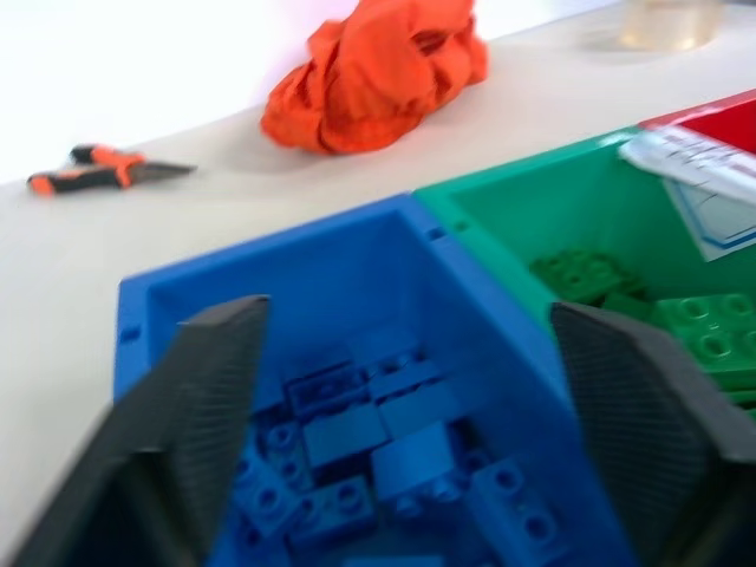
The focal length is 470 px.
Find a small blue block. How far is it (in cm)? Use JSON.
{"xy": [339, 508], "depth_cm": 16.4}
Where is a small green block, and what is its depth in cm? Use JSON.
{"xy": [618, 301], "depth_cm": 21.6}
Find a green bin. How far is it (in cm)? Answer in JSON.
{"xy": [603, 195], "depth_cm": 23.1}
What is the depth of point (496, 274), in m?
0.157
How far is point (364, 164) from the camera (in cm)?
41.1
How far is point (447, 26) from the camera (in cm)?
37.9
